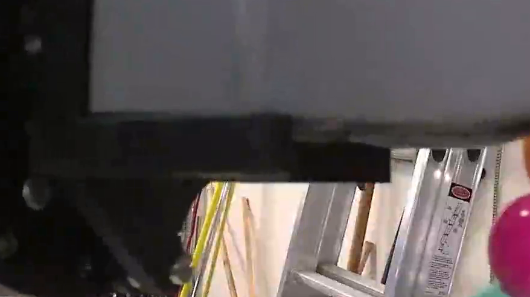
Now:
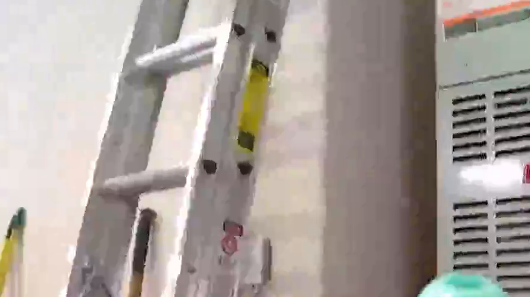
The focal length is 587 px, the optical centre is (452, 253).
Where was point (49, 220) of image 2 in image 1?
hidden
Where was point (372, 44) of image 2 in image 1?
out of view
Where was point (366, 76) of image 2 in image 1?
out of view
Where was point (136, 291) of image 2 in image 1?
hidden
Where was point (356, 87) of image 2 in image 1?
out of view
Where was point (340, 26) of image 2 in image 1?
out of view
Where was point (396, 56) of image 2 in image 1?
out of view
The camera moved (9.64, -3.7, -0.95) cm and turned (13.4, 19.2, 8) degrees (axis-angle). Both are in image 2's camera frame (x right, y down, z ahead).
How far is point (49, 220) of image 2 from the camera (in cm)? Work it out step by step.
In image 1: hidden, so can't triangulate
Estimated depth ≈ 183.7 cm
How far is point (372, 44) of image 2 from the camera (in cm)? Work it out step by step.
In image 1: out of view, so can't triangulate
Estimated depth ≈ 154.9 cm
